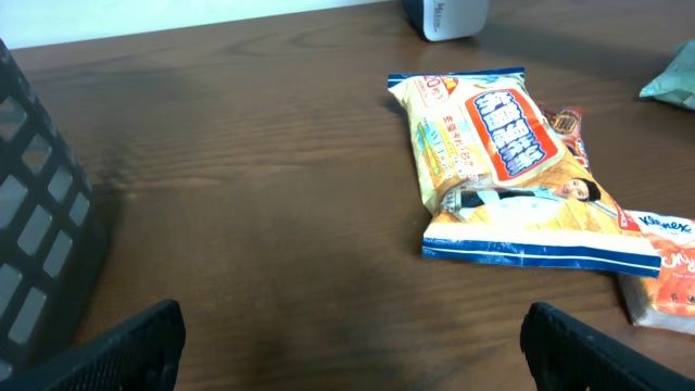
Along the gripper's pointing direction, would the pale green packet lie beyond a 20 inches advance?
no
Along the gripper's pointing direction, would the yellow snack bag located at [522, 207] lie beyond a 2 inches advance?
yes
Does the yellow snack bag located at [522, 207] appear on the left or right relative to the tool tip?
right
left/right + up/down from the gripper's centerline to the pale green packet
12.2 inches right; 0.7 inches up
